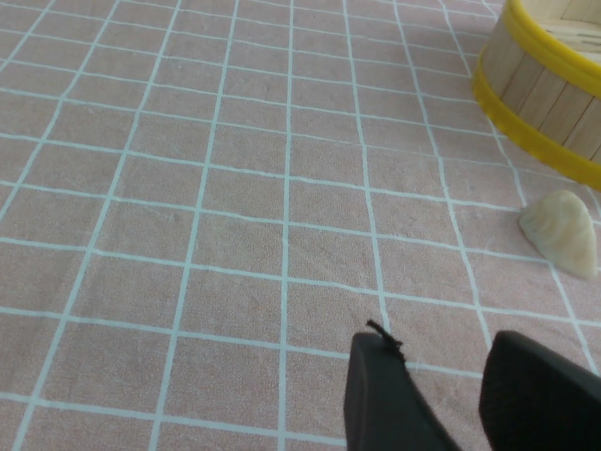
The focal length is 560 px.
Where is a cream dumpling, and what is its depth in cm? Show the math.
Position in the image: (560, 231)
Edges: (543, 197), (584, 279)
Size in the image = √((584 − 543)² + (279 − 197)²) = 92 px
Physical size ≈ 5.1 cm
Depth = focal length × physical size ÷ size in the image = 560 × 5.1 ÷ 92 = 31.0 cm
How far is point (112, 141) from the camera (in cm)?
34.3
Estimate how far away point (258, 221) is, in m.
0.307
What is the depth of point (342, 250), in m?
0.299
